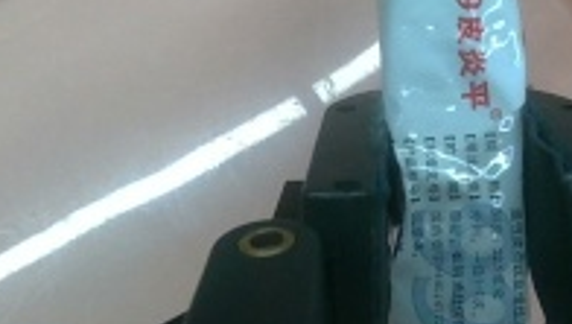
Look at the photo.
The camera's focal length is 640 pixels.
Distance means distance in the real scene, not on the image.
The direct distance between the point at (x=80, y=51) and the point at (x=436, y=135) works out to 9.9 cm.
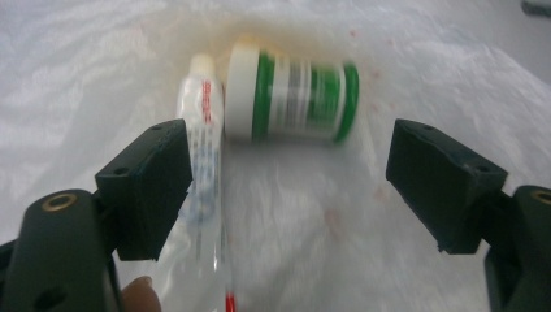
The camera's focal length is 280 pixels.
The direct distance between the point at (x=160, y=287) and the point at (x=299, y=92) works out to 9.2 cm.
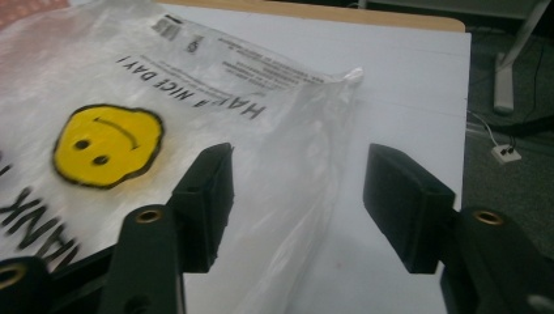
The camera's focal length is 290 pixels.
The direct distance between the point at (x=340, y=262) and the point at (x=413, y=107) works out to 15.5 cm.
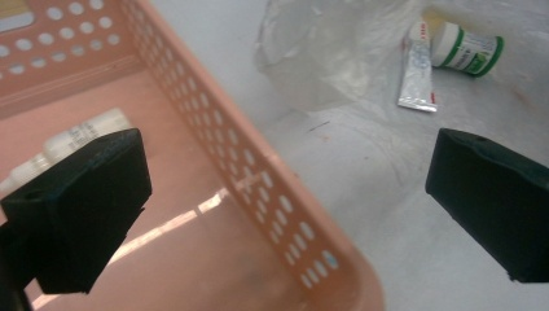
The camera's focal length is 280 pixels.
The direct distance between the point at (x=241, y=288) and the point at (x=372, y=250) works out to 8.9 cm.
